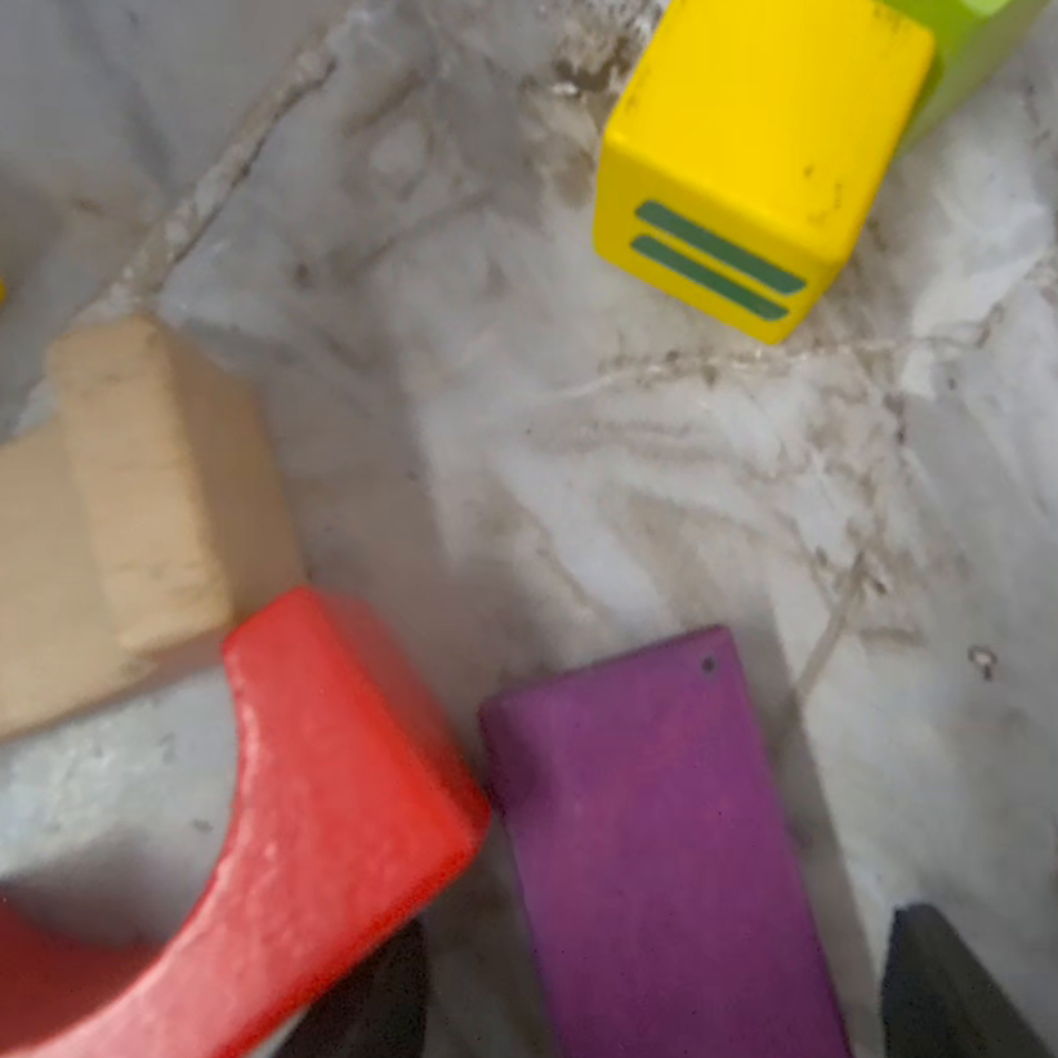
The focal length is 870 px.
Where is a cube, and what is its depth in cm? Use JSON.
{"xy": [750, 137], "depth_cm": 9.0}
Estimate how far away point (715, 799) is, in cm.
9.3
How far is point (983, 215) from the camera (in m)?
0.12
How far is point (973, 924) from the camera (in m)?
0.11
